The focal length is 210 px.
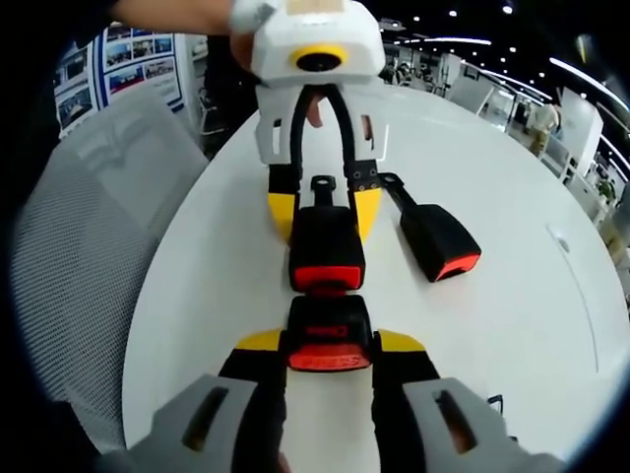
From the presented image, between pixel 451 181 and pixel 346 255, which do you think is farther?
pixel 451 181

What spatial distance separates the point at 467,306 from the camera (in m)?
0.133

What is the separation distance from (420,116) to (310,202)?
557 mm

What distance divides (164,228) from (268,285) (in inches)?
7.01

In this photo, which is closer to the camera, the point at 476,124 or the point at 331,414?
the point at 331,414

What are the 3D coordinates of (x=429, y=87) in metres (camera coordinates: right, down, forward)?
(2.665, -3.760, 3.554)

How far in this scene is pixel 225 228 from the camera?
0.194 metres

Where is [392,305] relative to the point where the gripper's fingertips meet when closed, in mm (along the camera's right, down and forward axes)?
(47, -14, 14)

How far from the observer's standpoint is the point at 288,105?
4.95 inches

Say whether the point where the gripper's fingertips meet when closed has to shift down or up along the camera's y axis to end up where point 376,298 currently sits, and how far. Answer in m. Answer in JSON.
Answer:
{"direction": "up", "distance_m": 0.019}

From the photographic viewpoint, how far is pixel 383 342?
0.094 metres

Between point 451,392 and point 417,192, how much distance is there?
0.229 meters

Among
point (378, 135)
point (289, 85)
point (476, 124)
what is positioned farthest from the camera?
point (476, 124)

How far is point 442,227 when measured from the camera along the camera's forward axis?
0.151 metres

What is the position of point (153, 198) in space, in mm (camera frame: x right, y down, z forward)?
(-214, -53, 196)

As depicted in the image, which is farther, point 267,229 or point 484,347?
point 267,229

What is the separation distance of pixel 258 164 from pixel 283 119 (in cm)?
16.4

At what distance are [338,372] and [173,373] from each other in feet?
0.392

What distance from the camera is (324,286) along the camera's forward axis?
0.445 ft

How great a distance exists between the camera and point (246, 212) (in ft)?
0.683

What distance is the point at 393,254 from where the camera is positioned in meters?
0.170

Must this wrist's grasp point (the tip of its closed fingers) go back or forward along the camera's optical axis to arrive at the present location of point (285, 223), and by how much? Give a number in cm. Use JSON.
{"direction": "forward", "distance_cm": 4.0}

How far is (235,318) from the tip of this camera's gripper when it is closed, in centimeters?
6.6

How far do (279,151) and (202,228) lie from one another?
0.121 m

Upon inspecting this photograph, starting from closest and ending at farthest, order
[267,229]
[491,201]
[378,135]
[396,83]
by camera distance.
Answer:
[378,135]
[267,229]
[491,201]
[396,83]

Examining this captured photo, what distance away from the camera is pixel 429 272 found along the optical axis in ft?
0.479

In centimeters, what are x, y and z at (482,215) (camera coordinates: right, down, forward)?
(20.8, -3.2, 20.7)
